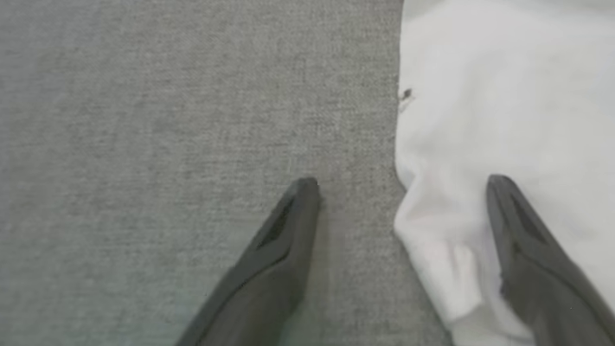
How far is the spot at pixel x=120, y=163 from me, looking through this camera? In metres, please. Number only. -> 0.122
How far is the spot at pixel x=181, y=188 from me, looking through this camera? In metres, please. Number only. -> 0.113
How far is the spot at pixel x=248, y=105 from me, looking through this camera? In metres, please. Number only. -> 0.122
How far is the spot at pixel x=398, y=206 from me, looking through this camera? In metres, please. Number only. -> 0.097
